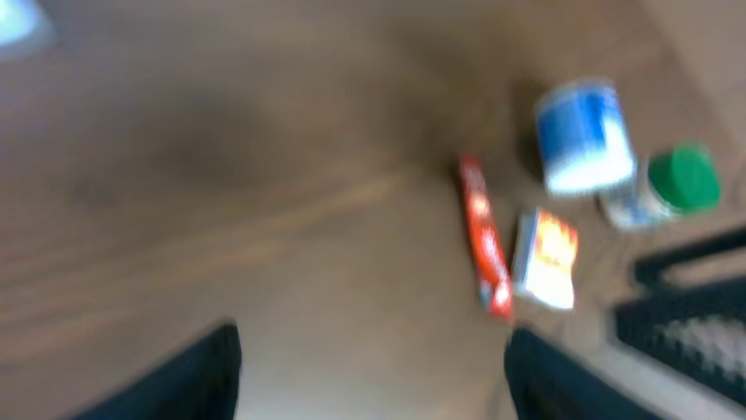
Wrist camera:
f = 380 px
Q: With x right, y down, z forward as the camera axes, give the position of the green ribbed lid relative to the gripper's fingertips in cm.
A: (29.4, -6.9, 26.5)
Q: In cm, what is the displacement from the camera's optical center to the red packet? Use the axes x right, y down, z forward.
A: (10.4, 6.5, 33.4)
